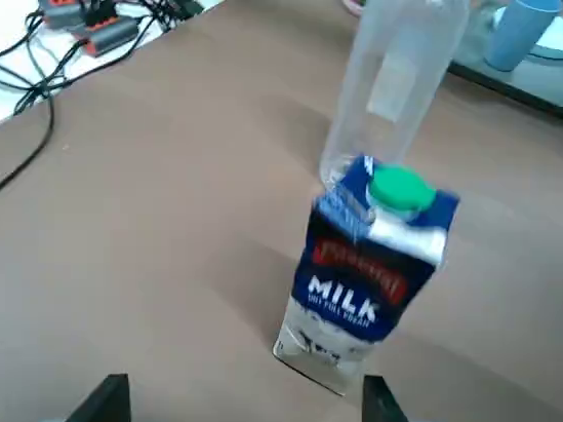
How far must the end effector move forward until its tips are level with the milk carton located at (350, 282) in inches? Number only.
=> 3.1
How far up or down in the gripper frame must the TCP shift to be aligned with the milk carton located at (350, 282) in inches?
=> 0.9 up
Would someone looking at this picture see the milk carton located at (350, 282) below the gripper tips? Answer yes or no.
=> no
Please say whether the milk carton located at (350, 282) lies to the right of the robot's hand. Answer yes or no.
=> yes
